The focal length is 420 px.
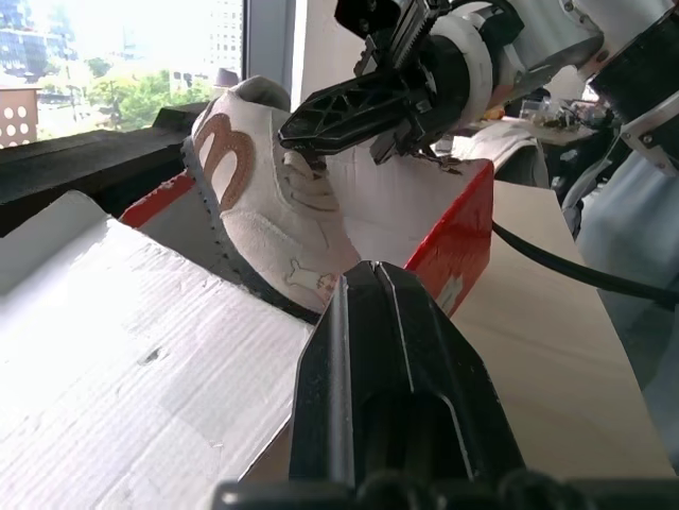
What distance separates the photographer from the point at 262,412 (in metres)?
0.13

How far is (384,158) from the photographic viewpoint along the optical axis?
0.856 ft

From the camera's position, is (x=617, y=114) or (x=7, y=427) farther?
(x=617, y=114)

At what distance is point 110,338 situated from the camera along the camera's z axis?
0.535ft

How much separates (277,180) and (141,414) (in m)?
0.11

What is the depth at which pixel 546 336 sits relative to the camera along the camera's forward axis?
12.65 inches

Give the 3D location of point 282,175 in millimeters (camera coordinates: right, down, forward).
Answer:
(-26, -37, 193)

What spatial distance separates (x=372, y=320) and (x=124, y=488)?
0.11 metres

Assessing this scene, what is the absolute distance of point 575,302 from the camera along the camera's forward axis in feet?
1.21

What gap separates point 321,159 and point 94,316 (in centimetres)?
12.4

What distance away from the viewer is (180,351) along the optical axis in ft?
0.51

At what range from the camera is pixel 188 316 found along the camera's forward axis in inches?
6.51

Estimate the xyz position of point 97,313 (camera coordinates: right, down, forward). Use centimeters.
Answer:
(-10.2, 2.4, 17.3)

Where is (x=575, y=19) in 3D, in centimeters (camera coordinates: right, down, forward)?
(12.5, -12.6, 21.9)

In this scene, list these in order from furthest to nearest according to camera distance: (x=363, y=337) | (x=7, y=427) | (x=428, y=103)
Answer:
(x=428, y=103)
(x=7, y=427)
(x=363, y=337)

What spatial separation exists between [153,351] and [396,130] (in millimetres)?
154

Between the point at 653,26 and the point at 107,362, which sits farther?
the point at 653,26

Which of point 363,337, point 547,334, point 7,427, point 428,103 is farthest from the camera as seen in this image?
point 547,334

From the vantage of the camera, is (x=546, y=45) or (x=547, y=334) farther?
(x=547, y=334)

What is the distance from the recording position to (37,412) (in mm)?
146

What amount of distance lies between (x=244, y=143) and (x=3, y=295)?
13.3 centimetres

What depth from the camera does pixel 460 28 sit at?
198 mm
